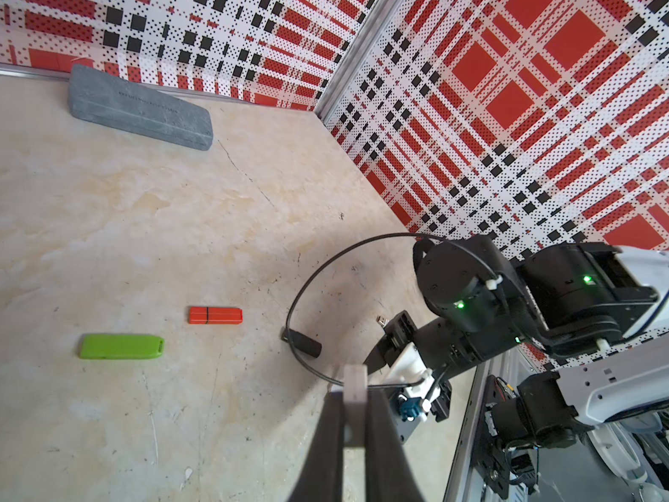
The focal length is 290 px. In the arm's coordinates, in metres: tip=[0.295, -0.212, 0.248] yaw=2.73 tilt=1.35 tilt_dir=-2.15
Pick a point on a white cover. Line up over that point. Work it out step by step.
White cover: at (354, 379)
Going straight down, the gripper lands at: (353, 406)
Gap right in the image ~ -0.002 m
Gap up in the image ~ 0.007 m
Image right, in the arm's axes = (cos(yaw), sin(yaw)) = (cos(2.73), sin(2.73)) = (-0.916, 0.400)
Image up, in the arm's axes = (-sin(yaw), cos(yaw)) = (-0.400, -0.916)
Move = gap right * image right + gap up * image up = -0.002 * (-0.916, 0.400) + 0.007 * (-0.400, -0.916) = (-0.001, -0.007) m
New position = tip + move = (0.295, -0.212) + (-0.001, -0.007) = (0.294, -0.219) m
Length of the move = sqrt((-0.001)**2 + (-0.007)**2) = 0.007 m
Already lined up (within 0.02 m)? 0.007 < 0.02, so yes
